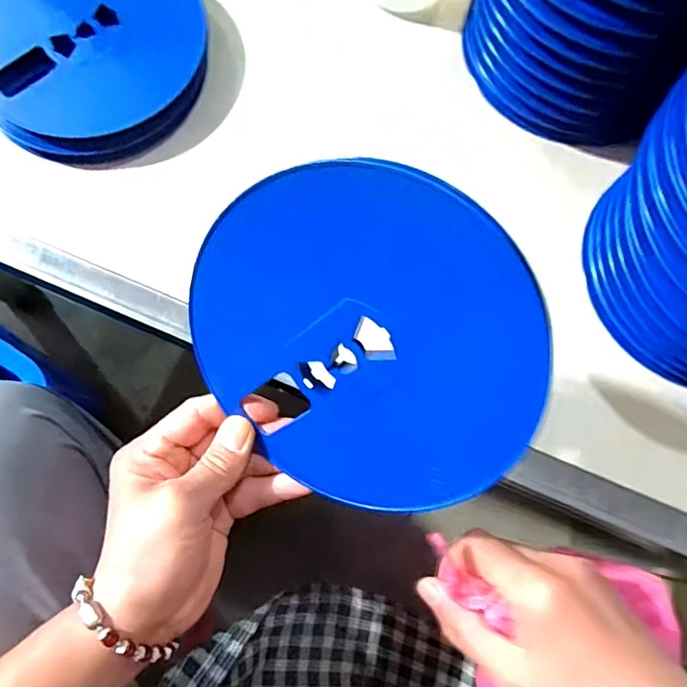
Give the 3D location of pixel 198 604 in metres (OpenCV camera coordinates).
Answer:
(-0.080, 0.144, 0.270)

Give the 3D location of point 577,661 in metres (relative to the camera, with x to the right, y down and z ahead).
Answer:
(0.111, 0.153, 0.252)

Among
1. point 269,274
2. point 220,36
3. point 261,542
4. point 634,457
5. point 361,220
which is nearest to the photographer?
point 361,220

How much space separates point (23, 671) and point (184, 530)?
10.5 cm

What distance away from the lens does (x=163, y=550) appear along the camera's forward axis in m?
0.24

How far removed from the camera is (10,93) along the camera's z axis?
1.154 feet

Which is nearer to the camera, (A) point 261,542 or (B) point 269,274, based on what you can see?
(B) point 269,274

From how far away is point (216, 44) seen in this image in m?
0.41

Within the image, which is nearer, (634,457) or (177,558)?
(177,558)

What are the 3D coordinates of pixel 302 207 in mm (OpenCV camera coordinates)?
(-19, -57, 223)

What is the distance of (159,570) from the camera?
240 millimetres

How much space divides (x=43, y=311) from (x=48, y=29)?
0.58 metres

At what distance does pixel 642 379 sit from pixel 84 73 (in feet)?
1.48

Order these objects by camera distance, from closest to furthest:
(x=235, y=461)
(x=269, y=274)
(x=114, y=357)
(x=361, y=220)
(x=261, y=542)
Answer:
1. (x=361, y=220)
2. (x=269, y=274)
3. (x=235, y=461)
4. (x=261, y=542)
5. (x=114, y=357)

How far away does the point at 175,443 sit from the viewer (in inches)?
11.05

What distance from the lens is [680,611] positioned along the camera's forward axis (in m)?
0.72

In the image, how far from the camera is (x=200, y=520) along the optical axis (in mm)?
259

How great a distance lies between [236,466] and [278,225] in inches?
5.27

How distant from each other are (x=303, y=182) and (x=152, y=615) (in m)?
0.22

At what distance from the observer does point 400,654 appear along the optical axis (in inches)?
16.36

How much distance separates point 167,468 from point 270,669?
0.23 metres

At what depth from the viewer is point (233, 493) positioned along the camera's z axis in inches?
11.72
